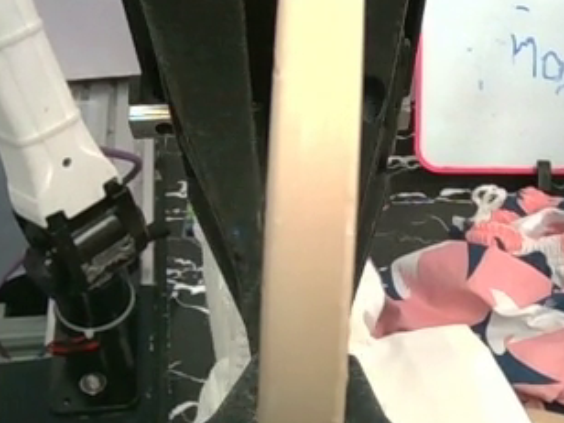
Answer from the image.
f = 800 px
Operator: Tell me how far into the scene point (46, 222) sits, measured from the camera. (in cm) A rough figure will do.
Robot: I'd estimate 56 cm.
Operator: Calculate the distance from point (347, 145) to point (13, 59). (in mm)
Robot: Close to 481 mm.
